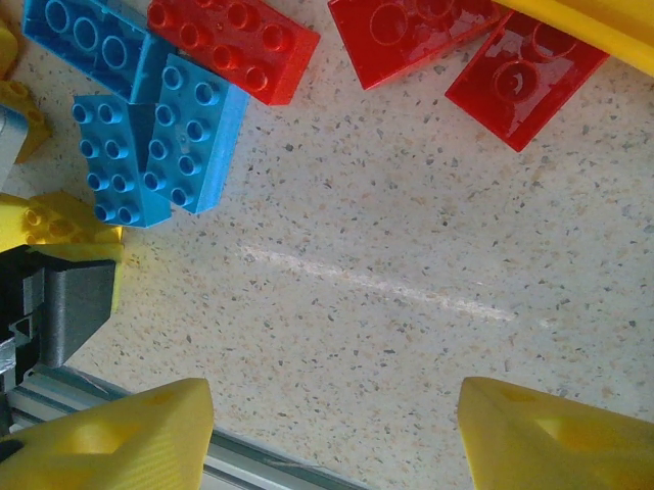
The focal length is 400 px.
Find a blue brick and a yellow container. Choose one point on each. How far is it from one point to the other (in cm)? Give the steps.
Blue brick: pixel (200, 107), depth ≈ 16.8 cm
Yellow container: pixel (618, 26), depth ≈ 10.5 cm
Gap in the image plane ≈ 13.0 cm
Depth gap = 16.8 − 10.5 = 6.3 cm
Straight-line distance = √(gap in the image plane² + depth gap²) = √(13.0² + 6.3²) = 14.4 cm
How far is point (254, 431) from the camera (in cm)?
25.4
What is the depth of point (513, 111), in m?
0.129
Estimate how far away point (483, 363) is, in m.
0.187
